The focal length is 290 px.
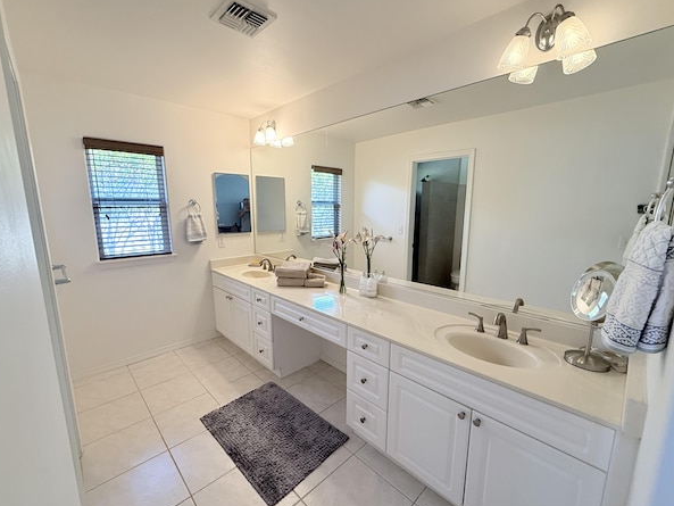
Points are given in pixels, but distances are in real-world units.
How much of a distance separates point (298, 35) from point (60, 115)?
75.6 inches

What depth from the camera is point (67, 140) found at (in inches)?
85.7

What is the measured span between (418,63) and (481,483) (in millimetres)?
2218

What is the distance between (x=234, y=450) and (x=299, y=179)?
228 cm

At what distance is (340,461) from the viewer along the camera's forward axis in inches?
66.8

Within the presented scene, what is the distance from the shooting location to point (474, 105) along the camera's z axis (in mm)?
1713

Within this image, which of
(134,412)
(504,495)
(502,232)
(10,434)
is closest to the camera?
(10,434)

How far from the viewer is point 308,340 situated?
263cm

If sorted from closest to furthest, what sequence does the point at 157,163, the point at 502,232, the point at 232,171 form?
1. the point at 502,232
2. the point at 157,163
3. the point at 232,171

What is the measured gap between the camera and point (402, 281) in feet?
7.10

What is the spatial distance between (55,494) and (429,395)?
4.32ft

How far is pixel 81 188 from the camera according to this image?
227 centimetres

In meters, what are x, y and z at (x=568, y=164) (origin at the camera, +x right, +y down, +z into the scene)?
(1.14, -0.44, 1.48)

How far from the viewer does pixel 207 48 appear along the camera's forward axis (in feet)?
5.79

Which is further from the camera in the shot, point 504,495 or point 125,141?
point 125,141

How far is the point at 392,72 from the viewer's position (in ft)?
6.37

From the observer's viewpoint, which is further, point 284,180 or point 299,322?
point 284,180

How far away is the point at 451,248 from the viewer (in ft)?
6.50

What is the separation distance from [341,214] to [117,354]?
7.87 feet

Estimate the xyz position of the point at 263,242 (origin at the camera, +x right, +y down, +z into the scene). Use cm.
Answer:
(-85, -12, 330)

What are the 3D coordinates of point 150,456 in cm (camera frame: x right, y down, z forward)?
(-112, 122, 170)

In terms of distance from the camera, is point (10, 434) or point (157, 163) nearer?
point (10, 434)

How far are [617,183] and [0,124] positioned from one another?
216 centimetres
